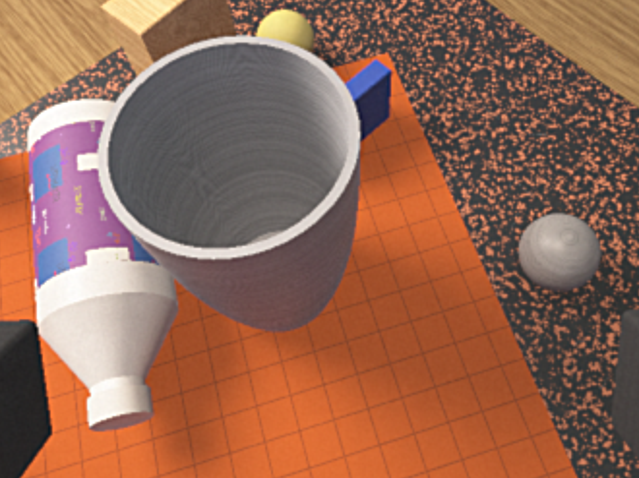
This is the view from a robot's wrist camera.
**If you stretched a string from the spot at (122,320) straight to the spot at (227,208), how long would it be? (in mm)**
83 mm.

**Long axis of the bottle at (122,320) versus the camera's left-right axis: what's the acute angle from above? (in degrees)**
75°.

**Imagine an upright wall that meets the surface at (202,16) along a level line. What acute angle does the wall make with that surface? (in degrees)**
0°.

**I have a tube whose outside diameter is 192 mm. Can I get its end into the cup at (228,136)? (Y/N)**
N.

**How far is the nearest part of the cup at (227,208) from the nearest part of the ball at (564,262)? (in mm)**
96 mm.

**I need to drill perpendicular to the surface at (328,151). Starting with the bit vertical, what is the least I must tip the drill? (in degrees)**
86°.

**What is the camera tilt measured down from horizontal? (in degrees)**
66°.

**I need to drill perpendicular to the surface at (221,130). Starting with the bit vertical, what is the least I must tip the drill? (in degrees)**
86°.

